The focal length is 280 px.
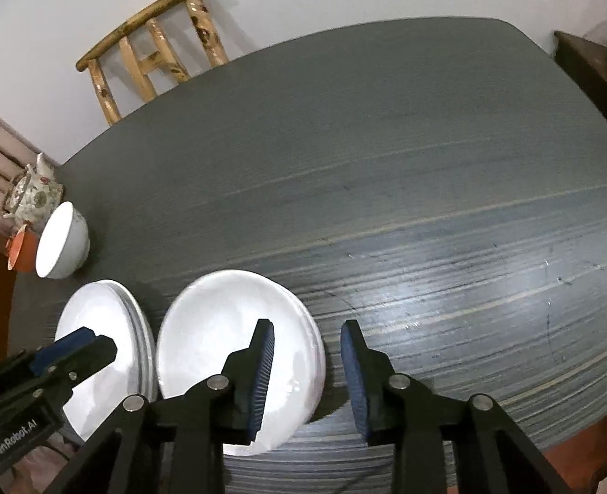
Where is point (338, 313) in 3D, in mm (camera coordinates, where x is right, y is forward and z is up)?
(25, 203, -48)

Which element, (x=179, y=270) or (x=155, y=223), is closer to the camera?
(x=179, y=270)

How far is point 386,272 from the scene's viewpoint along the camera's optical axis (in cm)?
20.5

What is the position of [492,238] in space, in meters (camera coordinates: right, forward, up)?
(0.148, 0.189, 0.008)

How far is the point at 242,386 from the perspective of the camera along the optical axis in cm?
7.8

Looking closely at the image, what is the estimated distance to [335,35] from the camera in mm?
358

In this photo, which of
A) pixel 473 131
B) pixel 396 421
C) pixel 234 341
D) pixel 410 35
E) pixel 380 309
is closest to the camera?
pixel 396 421

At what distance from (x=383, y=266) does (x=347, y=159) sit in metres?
0.107

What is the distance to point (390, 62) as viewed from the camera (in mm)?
298

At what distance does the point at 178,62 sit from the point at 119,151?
257 mm

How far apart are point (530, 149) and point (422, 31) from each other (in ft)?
0.863

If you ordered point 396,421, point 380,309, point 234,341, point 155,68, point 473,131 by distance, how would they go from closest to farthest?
point 396,421, point 234,341, point 380,309, point 473,131, point 155,68

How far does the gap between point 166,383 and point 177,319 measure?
0.043 metres

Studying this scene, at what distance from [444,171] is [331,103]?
14.8 cm

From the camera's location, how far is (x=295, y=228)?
9.46 inches

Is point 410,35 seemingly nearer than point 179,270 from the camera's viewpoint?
No

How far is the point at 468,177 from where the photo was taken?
21.4 centimetres

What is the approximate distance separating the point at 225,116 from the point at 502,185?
0.327 metres

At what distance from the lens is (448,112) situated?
24.6 centimetres

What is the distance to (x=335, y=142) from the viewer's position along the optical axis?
0.265 metres

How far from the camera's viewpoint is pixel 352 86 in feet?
0.966

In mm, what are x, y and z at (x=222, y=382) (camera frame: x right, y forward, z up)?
(-24, 76, -40)

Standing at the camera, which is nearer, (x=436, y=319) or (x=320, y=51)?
(x=436, y=319)
